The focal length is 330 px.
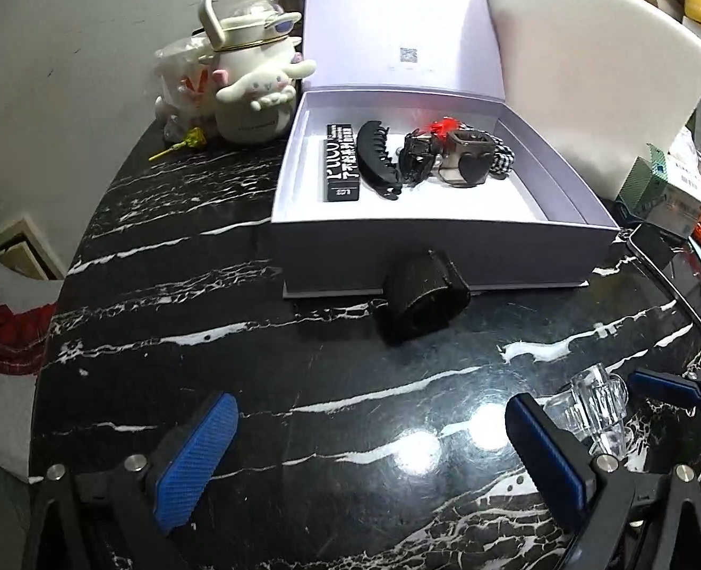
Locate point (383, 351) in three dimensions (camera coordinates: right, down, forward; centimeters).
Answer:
(1.8, 3.6, 17.5)

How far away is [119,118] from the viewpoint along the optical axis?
1.447 ft

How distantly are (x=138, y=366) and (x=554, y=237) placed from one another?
0.867 feet

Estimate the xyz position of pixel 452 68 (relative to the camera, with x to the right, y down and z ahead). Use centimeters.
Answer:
(10.7, -23.9, 28.7)

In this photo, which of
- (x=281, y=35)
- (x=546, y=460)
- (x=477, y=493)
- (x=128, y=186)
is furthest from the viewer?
(x=128, y=186)

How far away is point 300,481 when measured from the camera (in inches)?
5.16

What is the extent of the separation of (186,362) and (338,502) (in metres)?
0.11

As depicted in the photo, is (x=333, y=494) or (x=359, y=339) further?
(x=359, y=339)

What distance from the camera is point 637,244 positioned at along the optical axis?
229 mm

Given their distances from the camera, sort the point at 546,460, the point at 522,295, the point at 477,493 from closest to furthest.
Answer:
the point at 546,460
the point at 477,493
the point at 522,295

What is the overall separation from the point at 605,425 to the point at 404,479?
0.12m

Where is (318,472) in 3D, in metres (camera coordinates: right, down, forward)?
(-0.016, 0.087, 0.134)

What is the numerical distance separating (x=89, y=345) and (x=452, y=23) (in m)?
0.47

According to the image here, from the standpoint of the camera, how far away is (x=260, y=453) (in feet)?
0.46

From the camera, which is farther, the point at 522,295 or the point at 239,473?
the point at 522,295

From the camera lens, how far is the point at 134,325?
0.18 meters

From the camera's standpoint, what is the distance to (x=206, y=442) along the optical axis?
8.2cm

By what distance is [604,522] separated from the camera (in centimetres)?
3.8

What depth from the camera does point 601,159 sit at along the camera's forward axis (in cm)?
26.2

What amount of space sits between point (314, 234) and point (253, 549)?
0.516ft

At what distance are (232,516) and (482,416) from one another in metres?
0.14

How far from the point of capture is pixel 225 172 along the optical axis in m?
0.30

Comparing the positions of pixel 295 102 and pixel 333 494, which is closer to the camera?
pixel 333 494
